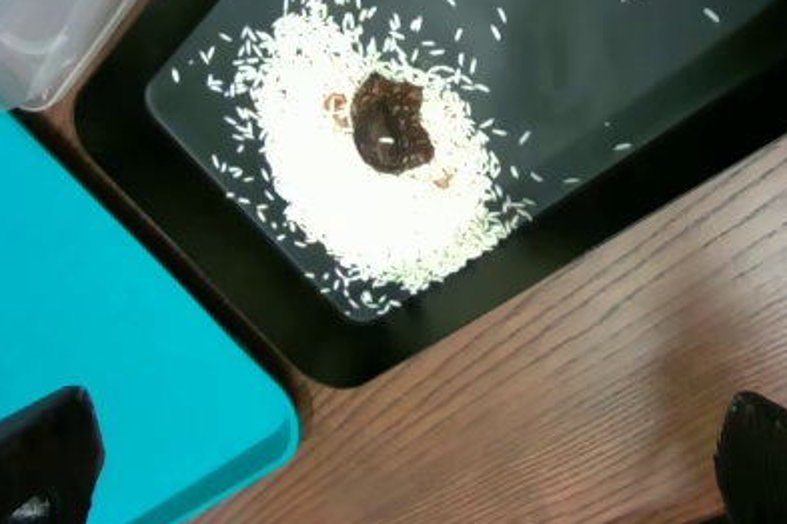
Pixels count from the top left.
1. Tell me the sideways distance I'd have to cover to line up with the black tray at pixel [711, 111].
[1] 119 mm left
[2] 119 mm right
2
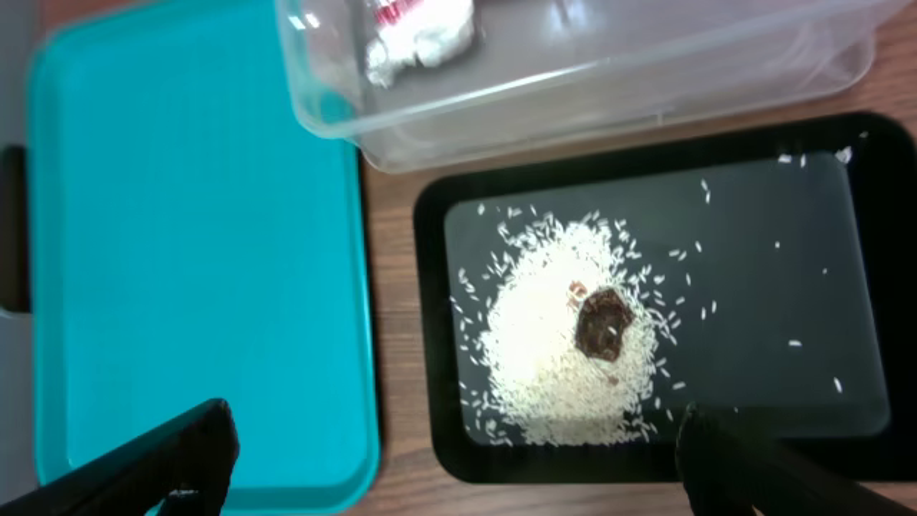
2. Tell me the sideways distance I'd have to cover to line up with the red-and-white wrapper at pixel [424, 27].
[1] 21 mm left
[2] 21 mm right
1
